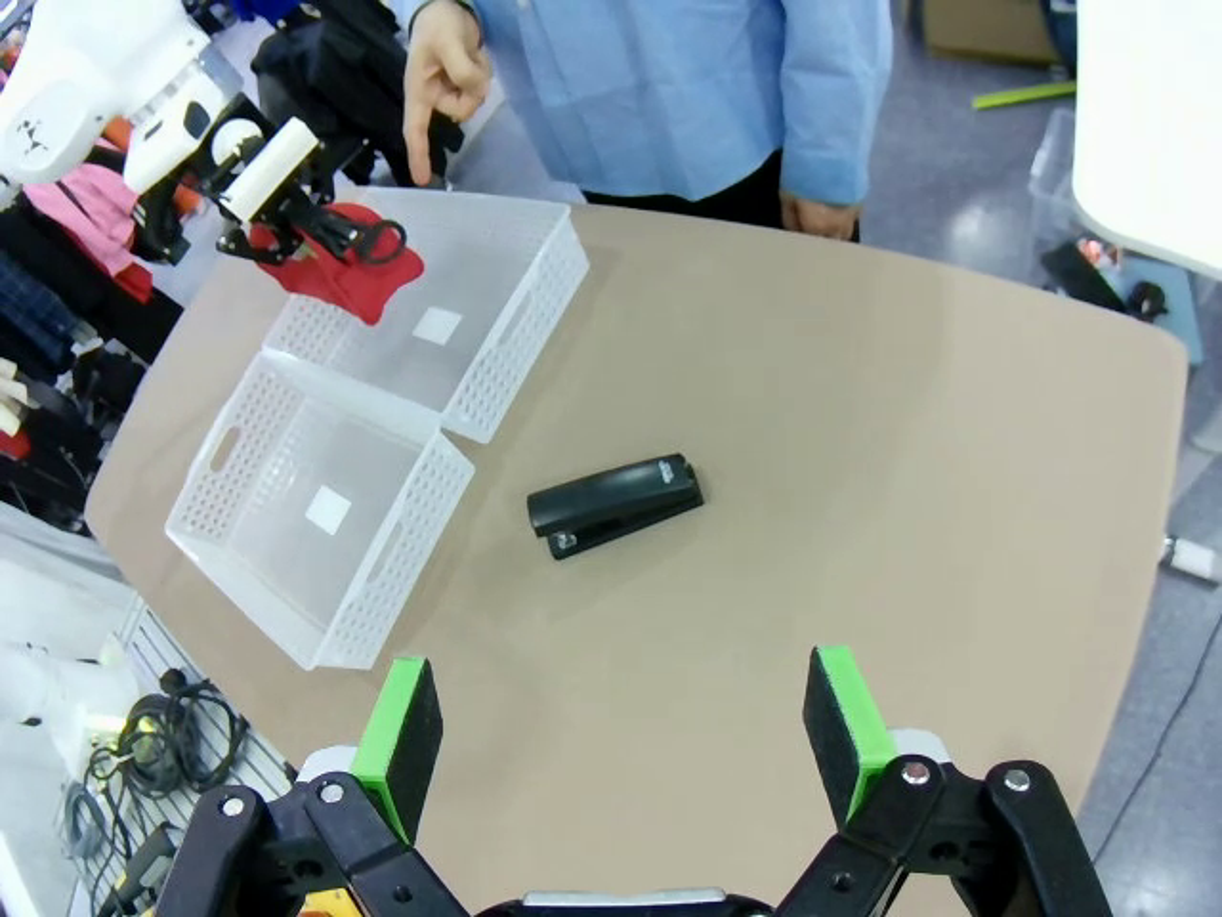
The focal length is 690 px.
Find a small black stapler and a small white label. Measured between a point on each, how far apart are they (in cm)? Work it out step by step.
Small black stapler: at (583, 514), depth ≈ 46.4 cm
Small white label: at (329, 507), depth ≈ 61.9 cm
Offset across the image ≈ 24.9 cm
Depth offset = 61.9 - 46.4 = 15.5 cm
Distance = √(offset across the image² + depth offset²) = √(24.9² + 15.5²) = 29.3 cm
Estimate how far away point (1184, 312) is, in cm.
81.3
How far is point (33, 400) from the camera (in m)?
1.452
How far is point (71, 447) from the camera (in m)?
2.373
